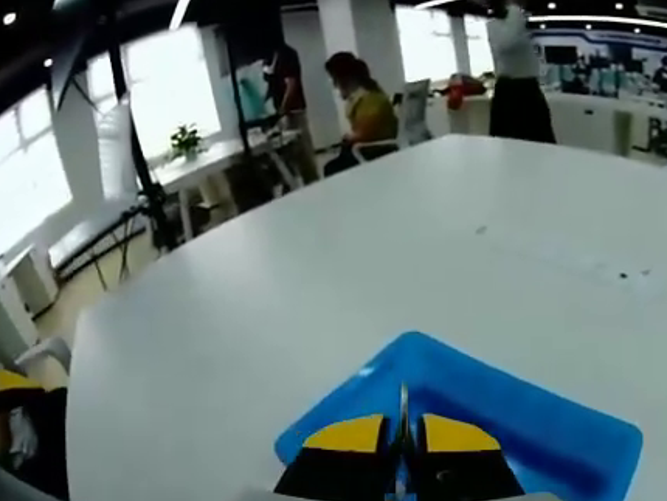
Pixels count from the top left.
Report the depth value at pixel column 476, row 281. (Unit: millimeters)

315 millimeters

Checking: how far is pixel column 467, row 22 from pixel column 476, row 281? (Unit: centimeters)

648.0 centimeters

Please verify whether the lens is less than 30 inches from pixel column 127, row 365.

yes

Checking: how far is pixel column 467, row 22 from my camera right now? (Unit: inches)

182.8 inches

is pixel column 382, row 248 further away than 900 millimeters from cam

no

